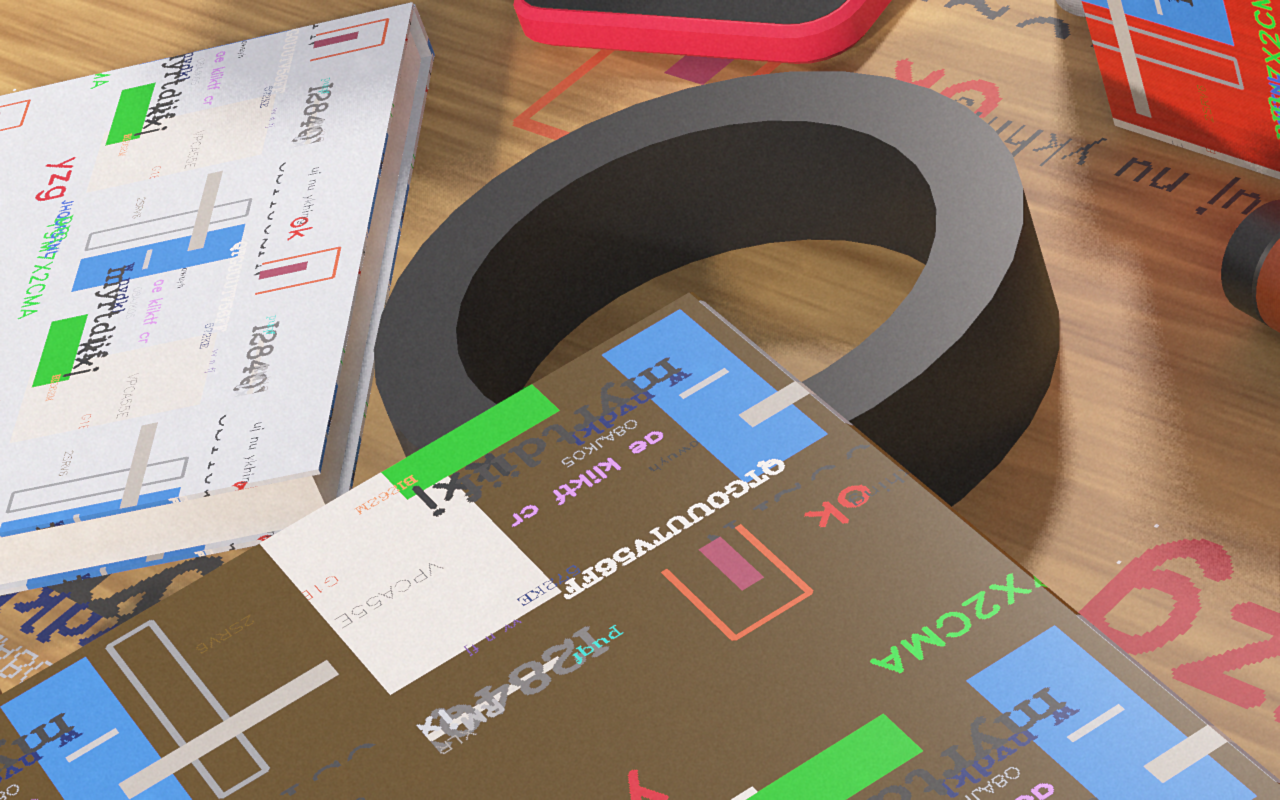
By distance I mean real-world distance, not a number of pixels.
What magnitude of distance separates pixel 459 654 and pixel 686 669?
31 mm

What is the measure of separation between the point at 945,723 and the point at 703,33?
25.6cm

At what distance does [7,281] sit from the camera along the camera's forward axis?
65.6cm

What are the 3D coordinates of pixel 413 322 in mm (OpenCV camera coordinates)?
(-35, -12, 587)

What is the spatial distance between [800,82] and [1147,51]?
5.6cm

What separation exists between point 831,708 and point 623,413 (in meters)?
0.070

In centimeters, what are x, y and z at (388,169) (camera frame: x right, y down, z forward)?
(-4.4, -4.0, 66.2)

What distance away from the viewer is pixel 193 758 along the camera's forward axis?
0.464 meters

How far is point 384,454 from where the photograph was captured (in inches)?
23.80

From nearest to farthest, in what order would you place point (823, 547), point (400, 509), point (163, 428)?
1. point (823, 547)
2. point (400, 509)
3. point (163, 428)

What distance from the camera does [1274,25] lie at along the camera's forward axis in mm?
567

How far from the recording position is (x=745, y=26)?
25.93 inches

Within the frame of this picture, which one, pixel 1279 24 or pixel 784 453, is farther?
pixel 1279 24

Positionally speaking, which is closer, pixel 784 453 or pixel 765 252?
pixel 784 453

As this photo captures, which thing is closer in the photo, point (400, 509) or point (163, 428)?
point (400, 509)

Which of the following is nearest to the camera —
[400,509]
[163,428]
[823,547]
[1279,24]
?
[823,547]

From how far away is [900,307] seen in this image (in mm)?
553

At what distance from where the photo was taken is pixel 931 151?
0.582 metres

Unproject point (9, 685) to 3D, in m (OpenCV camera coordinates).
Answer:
(-0.097, 0.044, 0.586)

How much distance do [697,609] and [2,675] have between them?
0.555 ft

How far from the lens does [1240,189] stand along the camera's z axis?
0.592 m

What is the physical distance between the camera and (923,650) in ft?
1.444

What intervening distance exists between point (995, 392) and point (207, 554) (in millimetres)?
130
